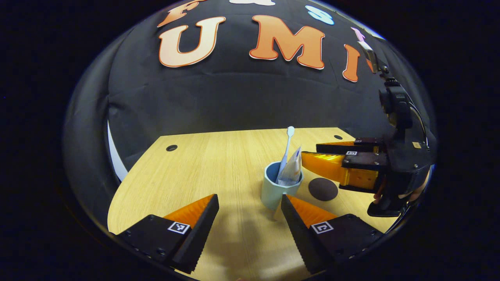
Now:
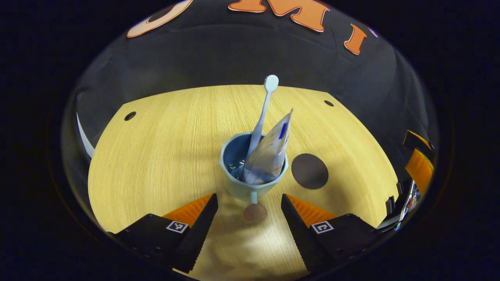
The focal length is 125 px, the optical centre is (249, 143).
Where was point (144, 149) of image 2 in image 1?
[191, 175]
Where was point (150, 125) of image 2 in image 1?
[194, 158]
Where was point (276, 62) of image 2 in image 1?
[290, 107]
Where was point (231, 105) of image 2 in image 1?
[259, 146]
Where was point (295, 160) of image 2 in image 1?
[311, 181]
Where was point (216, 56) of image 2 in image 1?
[245, 106]
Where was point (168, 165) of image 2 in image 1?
[215, 187]
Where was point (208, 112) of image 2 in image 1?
[243, 151]
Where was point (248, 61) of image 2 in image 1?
[269, 109]
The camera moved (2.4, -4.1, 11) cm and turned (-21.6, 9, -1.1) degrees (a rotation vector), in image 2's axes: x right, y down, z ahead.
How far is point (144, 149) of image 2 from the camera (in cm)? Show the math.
Match in image 1: (191, 175)
Lens distortion: too large to triangulate
Depth: about 24.1 cm
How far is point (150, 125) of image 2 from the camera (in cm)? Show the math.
Match in image 1: (194, 158)
Lens distortion: too large to triangulate
Depth: about 29.5 cm
